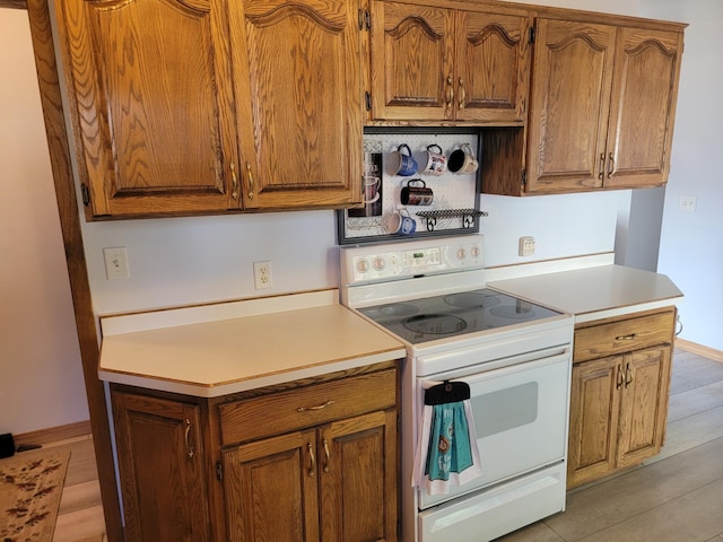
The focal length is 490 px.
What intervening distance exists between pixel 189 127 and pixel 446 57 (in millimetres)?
991

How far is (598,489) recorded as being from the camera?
2324mm

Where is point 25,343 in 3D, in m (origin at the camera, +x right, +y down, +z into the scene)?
(-1.82, 0.40, 2.68)

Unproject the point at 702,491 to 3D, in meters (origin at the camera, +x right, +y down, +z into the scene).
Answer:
(1.58, 1.02, 2.29)

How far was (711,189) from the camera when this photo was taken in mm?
3555

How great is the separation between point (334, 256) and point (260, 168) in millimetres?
624

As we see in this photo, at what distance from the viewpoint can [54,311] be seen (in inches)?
107

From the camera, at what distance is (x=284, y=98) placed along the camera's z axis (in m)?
1.65

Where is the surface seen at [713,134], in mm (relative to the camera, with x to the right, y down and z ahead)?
(2485, -961, 3490)

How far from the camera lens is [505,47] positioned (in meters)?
1.98

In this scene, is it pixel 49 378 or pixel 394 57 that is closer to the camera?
pixel 394 57

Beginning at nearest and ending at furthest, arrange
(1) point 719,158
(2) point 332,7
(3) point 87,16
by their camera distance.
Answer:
(3) point 87,16
(2) point 332,7
(1) point 719,158

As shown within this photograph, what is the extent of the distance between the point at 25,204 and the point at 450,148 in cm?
217

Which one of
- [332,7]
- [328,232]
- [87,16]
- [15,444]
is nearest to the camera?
[87,16]

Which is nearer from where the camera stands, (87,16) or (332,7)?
(87,16)

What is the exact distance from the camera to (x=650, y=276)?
8.53 ft

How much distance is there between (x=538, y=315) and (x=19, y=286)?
259 centimetres

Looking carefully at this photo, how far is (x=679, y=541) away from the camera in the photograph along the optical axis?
1998 mm

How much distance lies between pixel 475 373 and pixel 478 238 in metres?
0.80

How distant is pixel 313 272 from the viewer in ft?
7.04

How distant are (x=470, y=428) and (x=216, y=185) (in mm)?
1210

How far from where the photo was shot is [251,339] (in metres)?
1.79
